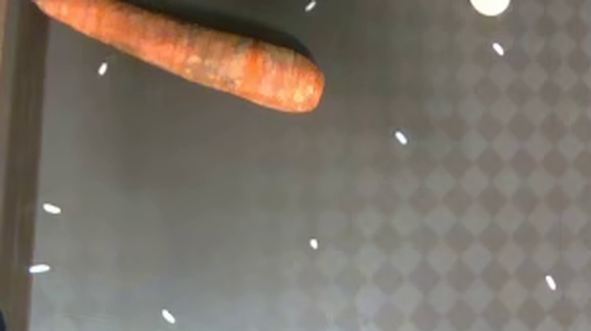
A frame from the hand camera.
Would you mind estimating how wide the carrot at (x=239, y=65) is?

Roughly 2.1 centimeters.

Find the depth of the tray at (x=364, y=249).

Roughly 28.9 centimeters.

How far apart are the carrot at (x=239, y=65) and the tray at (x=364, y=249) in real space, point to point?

Roughly 10.1 centimeters.

